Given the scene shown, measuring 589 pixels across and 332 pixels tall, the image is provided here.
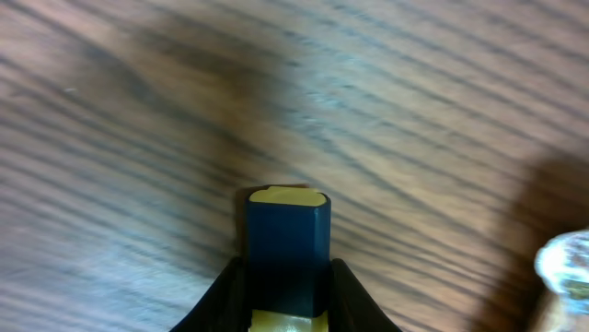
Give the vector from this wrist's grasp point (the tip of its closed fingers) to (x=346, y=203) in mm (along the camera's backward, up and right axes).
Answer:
(-6, 22, 19)

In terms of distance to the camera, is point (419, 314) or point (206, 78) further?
point (419, 314)

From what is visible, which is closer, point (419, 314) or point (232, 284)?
point (232, 284)

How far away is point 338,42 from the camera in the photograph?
0.295 ft

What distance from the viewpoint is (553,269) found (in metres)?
0.093

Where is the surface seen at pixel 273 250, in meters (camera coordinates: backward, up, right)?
(-0.084, -0.024, -0.005)

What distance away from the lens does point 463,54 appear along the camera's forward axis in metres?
0.096

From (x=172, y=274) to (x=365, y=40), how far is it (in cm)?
9.6

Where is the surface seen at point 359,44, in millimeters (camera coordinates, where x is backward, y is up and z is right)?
(-91, 37, 21)

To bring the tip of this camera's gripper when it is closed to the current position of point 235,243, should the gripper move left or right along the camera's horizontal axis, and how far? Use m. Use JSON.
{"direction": "left", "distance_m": 0.019}

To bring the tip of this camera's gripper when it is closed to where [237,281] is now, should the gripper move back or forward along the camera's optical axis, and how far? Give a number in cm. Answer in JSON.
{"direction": "back", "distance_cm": 1.9}

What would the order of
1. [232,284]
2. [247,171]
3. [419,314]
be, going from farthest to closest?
[419,314], [247,171], [232,284]

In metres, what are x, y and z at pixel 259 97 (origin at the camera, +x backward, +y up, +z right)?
(-0.090, 0.020, -0.010)

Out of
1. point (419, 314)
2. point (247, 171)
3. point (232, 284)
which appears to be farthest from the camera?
point (419, 314)

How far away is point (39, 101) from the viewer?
0.082 metres

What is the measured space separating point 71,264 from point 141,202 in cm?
3.0

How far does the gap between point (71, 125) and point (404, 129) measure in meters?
0.101

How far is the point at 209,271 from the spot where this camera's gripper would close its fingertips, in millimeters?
28

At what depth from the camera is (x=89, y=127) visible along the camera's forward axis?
0.085 meters

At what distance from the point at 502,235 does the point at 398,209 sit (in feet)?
0.150

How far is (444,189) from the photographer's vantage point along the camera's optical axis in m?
0.105

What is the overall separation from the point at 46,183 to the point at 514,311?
0.577 feet

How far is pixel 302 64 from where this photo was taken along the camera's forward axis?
0.090m

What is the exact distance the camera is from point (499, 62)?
0.099 meters

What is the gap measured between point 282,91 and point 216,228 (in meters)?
0.048

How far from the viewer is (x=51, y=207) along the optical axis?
8.8 centimetres
